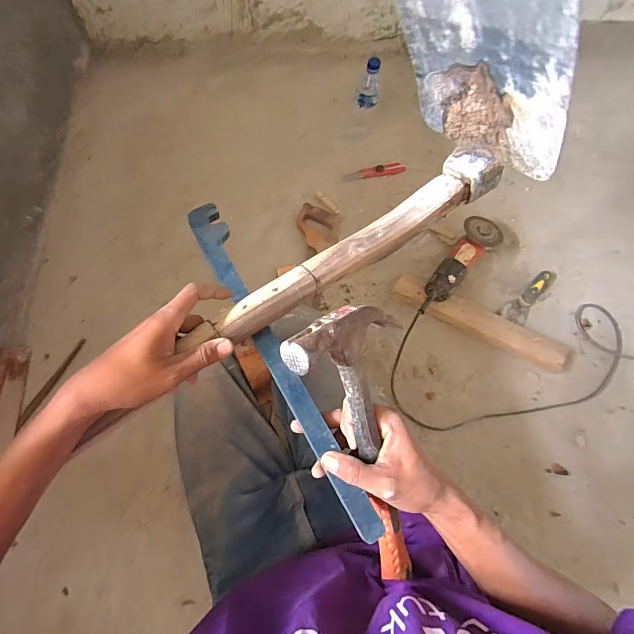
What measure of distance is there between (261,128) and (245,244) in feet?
1.431

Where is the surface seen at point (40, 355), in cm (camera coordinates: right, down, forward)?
(-66.7, 9.0, 80.6)

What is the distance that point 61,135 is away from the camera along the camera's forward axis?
0.919 m

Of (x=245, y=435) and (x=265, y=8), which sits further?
(x=265, y=8)

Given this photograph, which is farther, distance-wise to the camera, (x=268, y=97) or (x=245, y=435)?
(x=268, y=97)

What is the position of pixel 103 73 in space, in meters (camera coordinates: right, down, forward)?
(-0.663, -0.753, 1.037)

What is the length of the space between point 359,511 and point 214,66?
1341mm

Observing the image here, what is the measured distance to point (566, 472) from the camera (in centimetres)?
85.9

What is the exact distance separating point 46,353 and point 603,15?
1.807 meters

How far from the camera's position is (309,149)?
3.627 ft

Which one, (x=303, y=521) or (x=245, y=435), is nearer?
(x=303, y=521)

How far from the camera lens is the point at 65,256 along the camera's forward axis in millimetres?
864

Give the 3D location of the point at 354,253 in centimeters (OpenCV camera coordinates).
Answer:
(3.7, -6.9, 39.9)

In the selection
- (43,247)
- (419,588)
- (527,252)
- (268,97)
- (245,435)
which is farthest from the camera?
(268,97)

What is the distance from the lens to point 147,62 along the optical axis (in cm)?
108.3

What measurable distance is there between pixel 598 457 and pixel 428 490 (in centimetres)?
75.6

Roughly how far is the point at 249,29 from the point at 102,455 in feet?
4.114

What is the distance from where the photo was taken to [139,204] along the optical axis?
37.05 inches

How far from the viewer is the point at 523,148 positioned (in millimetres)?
394

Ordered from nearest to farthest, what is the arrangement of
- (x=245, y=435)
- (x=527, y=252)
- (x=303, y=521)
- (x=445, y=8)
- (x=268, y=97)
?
1. (x=445, y=8)
2. (x=303, y=521)
3. (x=245, y=435)
4. (x=527, y=252)
5. (x=268, y=97)

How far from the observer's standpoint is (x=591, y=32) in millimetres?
1082

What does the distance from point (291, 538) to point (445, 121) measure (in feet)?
1.825

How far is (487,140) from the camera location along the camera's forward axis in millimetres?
420
